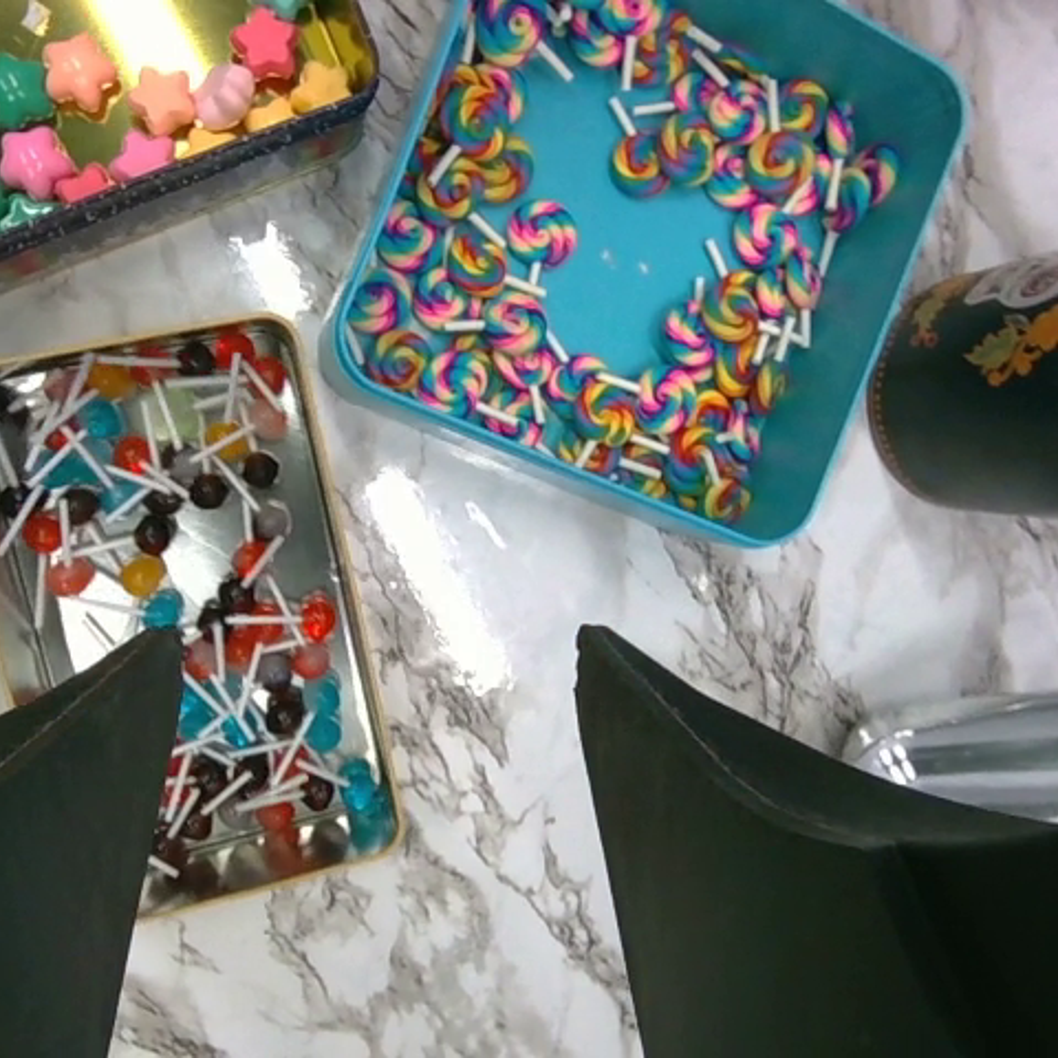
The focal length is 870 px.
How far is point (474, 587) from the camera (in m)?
0.348
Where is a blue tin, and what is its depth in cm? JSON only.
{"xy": [638, 258], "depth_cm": 34.3}
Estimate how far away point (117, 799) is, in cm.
11.4
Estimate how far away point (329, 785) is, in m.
0.331
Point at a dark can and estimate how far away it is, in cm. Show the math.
Location: (990, 384)
Edge pixels: (989, 272), (989, 510)
Size in the image = 510 - 272 = 238 px
True size ≈ 9.2 cm
Distance = focal length * true size / size in the image = 870 * 9.2 / 238 = 33.6 cm
